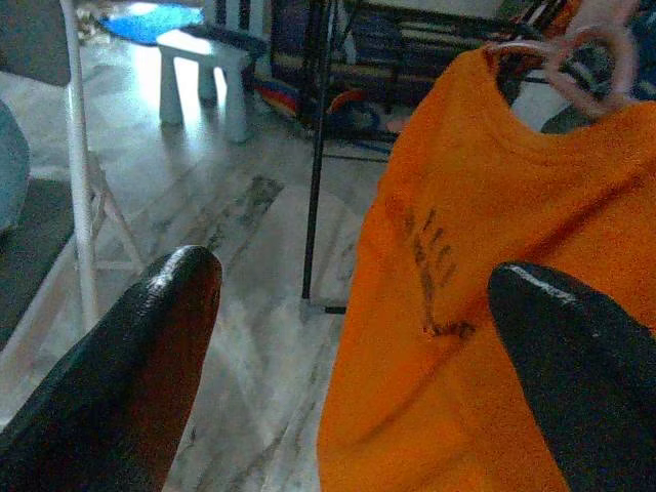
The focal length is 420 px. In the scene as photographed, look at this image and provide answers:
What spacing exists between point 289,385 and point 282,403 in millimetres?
37

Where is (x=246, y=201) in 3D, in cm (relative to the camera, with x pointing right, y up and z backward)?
(-22.9, 12.4, -113.1)

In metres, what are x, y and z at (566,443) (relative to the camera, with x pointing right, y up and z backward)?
(0.042, -0.035, -0.073)

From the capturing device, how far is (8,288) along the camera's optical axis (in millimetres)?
440

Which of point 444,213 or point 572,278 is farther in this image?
point 444,213

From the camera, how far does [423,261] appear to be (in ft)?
1.062

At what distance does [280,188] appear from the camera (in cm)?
118.7

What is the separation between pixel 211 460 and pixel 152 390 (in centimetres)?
73.7

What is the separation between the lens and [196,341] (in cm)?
8.5

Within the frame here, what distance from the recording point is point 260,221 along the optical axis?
1.087 m

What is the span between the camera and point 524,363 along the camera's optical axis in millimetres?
88

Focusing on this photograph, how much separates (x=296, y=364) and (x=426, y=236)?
0.587m

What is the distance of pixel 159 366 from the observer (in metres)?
0.066

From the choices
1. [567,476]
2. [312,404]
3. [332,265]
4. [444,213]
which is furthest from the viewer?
[332,265]

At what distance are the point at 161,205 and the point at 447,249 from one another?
946 millimetres

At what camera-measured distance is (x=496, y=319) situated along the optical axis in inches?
4.00

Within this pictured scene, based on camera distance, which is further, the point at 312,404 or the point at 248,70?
the point at 248,70

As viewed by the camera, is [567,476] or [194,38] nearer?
[567,476]

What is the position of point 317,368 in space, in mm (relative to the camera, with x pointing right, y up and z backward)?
(-27, -245, -839)

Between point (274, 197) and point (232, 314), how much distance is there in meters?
0.393

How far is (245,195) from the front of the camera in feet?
3.761

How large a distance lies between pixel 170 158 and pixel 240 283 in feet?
1.665

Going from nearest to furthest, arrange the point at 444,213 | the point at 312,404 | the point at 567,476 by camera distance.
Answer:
the point at 567,476 → the point at 444,213 → the point at 312,404
